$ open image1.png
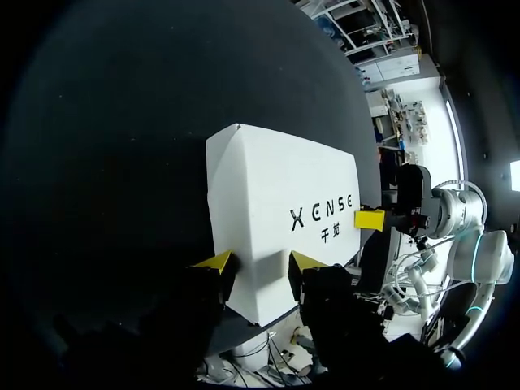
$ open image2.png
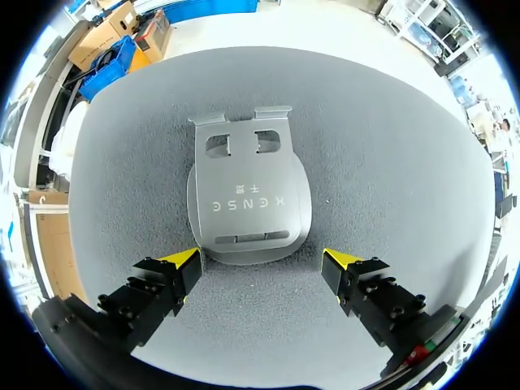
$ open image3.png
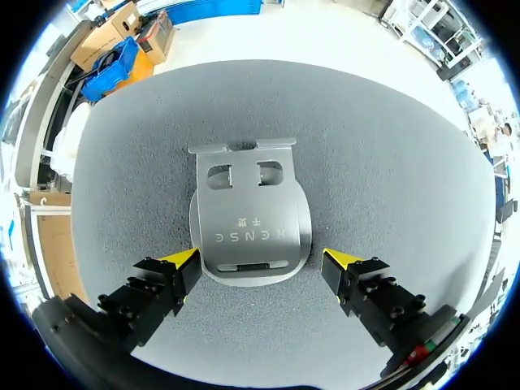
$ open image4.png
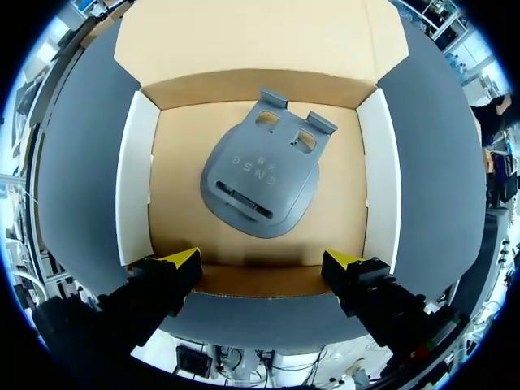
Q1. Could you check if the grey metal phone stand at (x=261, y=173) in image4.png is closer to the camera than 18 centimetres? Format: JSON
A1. {"value": true}

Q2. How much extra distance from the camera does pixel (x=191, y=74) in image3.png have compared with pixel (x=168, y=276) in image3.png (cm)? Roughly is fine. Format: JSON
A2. {"value_cm": 6}

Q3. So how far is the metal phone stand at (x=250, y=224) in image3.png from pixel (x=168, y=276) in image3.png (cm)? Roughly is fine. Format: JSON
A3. {"value_cm": 5}

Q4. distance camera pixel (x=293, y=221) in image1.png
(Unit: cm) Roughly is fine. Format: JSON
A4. {"value_cm": 12}

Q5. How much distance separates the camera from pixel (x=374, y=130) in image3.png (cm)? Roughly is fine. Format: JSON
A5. {"value_cm": 12}

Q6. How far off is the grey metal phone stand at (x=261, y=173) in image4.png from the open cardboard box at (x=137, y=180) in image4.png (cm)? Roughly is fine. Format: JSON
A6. {"value_cm": 10}

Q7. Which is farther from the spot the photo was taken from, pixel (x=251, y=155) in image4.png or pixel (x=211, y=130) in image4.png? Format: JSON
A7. {"value": "pixel (x=211, y=130) in image4.png"}

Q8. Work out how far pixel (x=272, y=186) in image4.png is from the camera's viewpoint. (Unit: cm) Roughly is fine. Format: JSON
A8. {"value_cm": 10}

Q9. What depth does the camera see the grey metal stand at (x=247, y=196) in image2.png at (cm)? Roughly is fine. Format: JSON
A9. {"value_cm": 10}

